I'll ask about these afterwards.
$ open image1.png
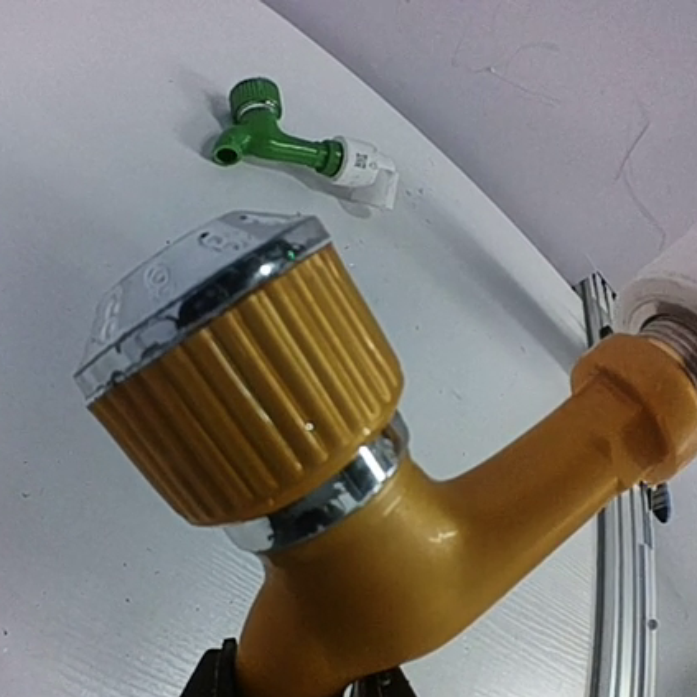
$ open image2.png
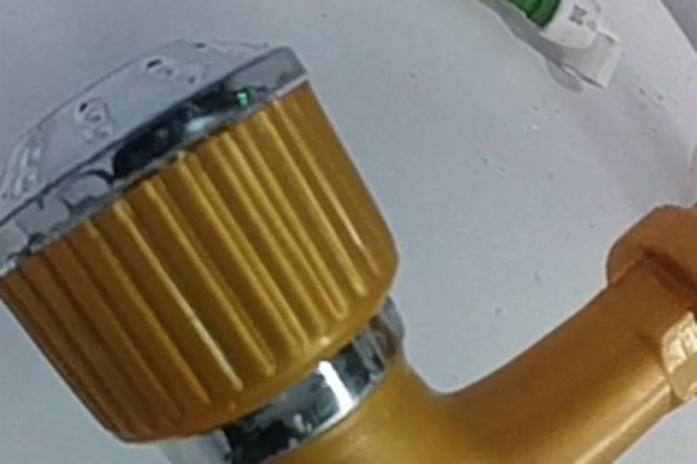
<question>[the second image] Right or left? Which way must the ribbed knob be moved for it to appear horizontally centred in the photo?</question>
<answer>right</answer>
